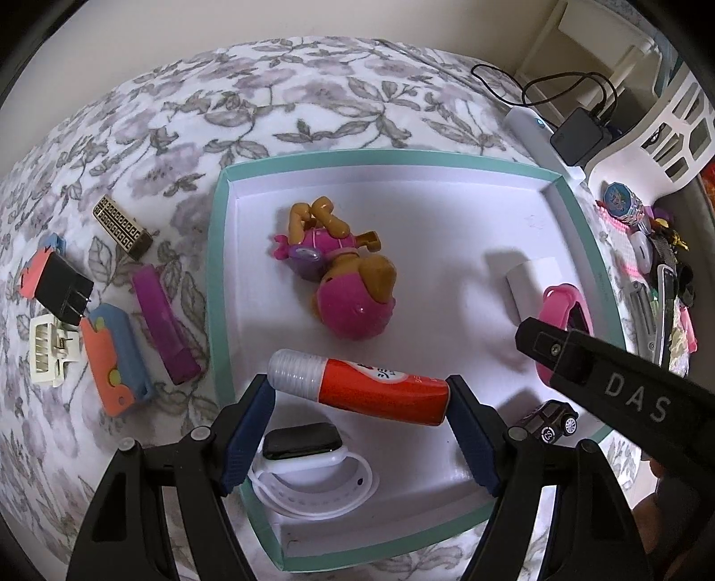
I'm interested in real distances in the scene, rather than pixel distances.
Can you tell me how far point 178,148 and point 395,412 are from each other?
0.264m

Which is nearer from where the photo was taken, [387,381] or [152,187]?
[387,381]

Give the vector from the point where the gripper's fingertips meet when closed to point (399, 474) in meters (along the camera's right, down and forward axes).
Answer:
(0.025, 0.061, 0.006)

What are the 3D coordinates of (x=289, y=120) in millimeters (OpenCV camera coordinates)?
(-58, -162, 193)

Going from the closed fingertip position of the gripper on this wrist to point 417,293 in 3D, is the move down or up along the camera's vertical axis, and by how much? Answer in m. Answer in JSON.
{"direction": "up", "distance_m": 0.043}

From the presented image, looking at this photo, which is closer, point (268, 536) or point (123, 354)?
point (268, 536)

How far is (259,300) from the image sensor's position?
15.2 centimetres

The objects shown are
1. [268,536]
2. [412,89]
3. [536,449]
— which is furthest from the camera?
[412,89]

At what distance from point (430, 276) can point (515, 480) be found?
13.4 cm

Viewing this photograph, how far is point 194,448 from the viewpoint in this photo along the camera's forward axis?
2.56 inches

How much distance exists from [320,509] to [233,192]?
7.72 inches

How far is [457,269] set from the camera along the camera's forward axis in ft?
0.571

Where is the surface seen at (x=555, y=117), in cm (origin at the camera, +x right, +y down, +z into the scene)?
(34.8, -33.3, 29.6)

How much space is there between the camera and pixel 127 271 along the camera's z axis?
14.6 cm

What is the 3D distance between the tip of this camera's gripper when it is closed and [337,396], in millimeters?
27

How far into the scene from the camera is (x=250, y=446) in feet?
0.278

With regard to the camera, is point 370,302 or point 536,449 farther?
point 370,302

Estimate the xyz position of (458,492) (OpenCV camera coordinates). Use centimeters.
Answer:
(6.4, 11.7, 13.7)

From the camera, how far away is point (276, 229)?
0.539 feet

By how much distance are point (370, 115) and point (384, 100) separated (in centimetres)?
3.8

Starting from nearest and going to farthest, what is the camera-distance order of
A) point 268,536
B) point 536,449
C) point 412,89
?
point 536,449 → point 268,536 → point 412,89

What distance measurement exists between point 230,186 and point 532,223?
24.2cm

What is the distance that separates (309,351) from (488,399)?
0.116 m

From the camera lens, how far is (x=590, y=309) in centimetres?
18.6

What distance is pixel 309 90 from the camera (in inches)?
8.32

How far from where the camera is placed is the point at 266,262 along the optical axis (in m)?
0.158

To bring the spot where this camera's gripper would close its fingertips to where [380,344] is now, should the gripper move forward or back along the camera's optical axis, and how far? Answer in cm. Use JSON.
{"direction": "forward", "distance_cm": 2.4}
